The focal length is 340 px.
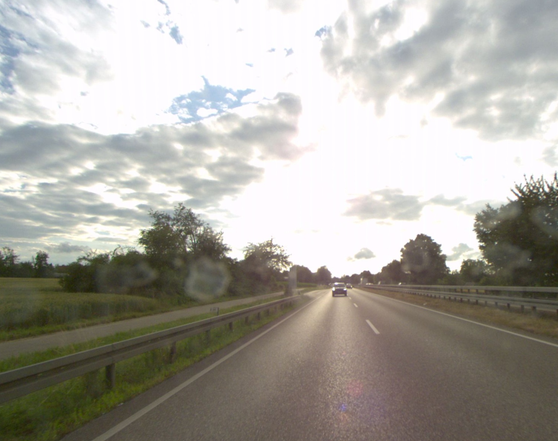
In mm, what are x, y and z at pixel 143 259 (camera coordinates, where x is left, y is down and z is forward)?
(10561, 3369, 29628)

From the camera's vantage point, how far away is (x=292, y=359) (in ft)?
24.1

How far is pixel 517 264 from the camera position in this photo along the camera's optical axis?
109 ft

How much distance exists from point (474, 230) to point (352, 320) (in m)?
33.4

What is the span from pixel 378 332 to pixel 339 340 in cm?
180

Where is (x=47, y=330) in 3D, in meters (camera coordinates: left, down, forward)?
(8.84, 4.41, 14.54)

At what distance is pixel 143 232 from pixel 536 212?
3520cm

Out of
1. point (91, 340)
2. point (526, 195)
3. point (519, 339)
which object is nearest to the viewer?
point (519, 339)

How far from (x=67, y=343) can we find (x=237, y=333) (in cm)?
579

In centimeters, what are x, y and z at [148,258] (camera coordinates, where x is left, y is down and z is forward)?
(1013, 326, 2957)

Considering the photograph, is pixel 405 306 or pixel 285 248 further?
pixel 285 248

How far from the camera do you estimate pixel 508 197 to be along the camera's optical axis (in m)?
30.5

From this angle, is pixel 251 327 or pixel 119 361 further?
pixel 251 327

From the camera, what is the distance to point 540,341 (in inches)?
286

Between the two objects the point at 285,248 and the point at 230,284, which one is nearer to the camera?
the point at 230,284

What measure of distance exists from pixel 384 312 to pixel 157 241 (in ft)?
62.7

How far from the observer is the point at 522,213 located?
28.6 m

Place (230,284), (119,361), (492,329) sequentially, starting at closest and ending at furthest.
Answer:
1. (119,361)
2. (492,329)
3. (230,284)

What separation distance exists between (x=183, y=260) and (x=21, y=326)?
22939mm

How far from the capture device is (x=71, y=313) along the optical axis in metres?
17.0

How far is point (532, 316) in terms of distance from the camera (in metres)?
12.9

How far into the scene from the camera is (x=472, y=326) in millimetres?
10230

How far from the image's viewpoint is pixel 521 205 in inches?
1175
